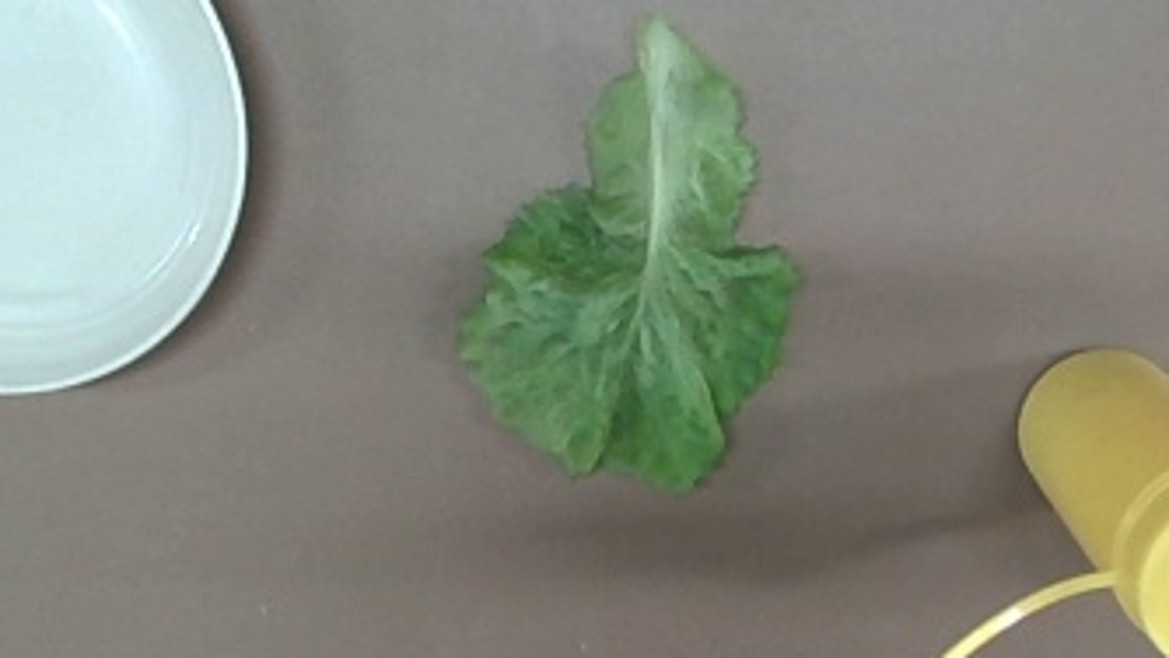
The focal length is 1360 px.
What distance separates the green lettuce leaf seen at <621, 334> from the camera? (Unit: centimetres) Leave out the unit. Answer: 50.9
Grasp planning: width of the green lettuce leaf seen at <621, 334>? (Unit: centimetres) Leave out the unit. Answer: 10.9
